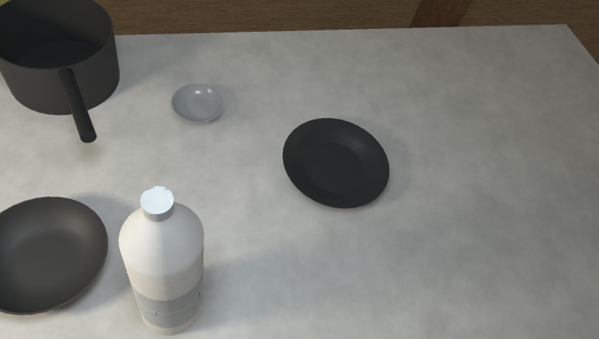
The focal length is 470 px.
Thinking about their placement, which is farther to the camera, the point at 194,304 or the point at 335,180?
the point at 335,180

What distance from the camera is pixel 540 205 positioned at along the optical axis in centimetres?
92.2

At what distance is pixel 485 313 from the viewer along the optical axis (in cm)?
77.1

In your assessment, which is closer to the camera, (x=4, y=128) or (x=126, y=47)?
(x=4, y=128)

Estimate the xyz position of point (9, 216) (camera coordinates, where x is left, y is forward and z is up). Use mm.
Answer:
(429, 688, -69)

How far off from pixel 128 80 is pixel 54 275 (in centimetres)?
40.4

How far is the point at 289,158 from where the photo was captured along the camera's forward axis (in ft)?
2.79

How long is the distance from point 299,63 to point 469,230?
495mm

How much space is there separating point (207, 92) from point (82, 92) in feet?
0.73

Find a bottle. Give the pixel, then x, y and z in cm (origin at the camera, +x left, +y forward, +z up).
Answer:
(164, 261), at (13.5, 46.8, -9.3)

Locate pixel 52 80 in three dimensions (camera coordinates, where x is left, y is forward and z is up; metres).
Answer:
(0.406, 0.766, 0.146)

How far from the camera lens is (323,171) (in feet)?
2.85

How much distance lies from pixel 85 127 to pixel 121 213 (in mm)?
160

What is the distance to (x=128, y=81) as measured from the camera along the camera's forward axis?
2.983 ft

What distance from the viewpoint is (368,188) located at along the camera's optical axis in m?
0.85

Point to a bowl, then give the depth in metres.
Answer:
[48, 253], 0.693 metres

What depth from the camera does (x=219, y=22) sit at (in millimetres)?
2357

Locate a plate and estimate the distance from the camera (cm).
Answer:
[335,163], 88.4 cm

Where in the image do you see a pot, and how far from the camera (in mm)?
[58,46], 921 mm

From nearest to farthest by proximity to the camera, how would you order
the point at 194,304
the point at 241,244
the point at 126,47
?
the point at 194,304 < the point at 241,244 < the point at 126,47

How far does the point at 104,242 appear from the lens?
68.7 cm
